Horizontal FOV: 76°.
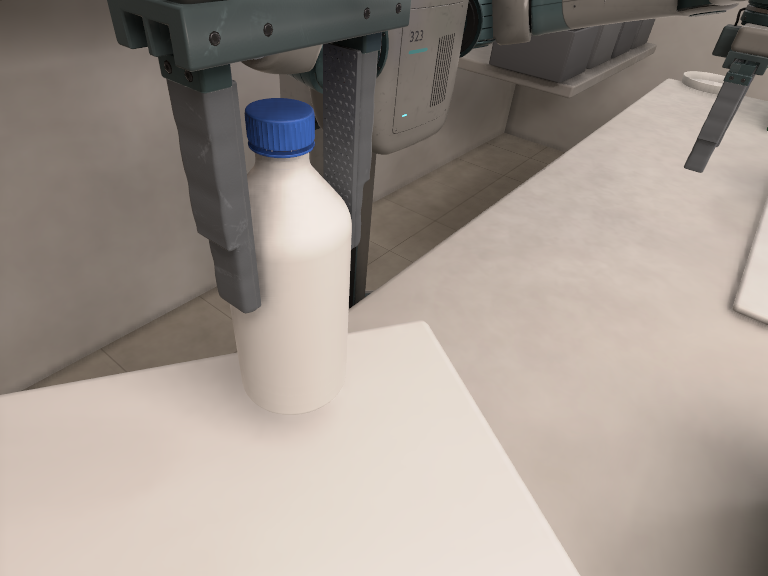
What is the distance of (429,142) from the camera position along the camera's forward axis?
114.06 inches

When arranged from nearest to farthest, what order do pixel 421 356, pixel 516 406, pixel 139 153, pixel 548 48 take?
pixel 421 356
pixel 516 406
pixel 139 153
pixel 548 48

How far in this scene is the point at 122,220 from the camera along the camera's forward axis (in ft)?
5.130

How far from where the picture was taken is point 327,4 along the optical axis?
0.662ft

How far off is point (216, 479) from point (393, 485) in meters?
0.140

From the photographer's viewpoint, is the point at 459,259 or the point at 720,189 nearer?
the point at 459,259

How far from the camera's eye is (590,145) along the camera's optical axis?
4.800ft

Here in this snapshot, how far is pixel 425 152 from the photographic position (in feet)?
9.550

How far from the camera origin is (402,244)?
2.389 metres

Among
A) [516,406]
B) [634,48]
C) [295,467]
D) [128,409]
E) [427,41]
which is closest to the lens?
[295,467]

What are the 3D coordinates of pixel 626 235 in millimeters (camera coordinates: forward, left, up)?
(1054, -519, 112)

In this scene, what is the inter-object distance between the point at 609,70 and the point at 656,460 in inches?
83.98

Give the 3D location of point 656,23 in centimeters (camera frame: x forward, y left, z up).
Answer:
(286.0, -158.2, 153.5)

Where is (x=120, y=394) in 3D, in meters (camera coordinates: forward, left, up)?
(0.444, 0.238, -0.096)

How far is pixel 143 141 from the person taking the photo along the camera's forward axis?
4.939 feet

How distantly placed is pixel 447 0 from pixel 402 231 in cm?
164.8

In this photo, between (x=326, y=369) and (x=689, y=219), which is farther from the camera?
(x=689, y=219)

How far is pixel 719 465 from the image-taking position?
61.5cm

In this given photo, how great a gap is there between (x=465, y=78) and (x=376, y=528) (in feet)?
9.666

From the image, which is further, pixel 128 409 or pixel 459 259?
pixel 459 259

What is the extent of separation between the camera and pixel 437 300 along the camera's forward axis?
0.825 m

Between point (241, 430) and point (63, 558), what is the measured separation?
0.474ft

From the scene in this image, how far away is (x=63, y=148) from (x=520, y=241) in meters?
1.227
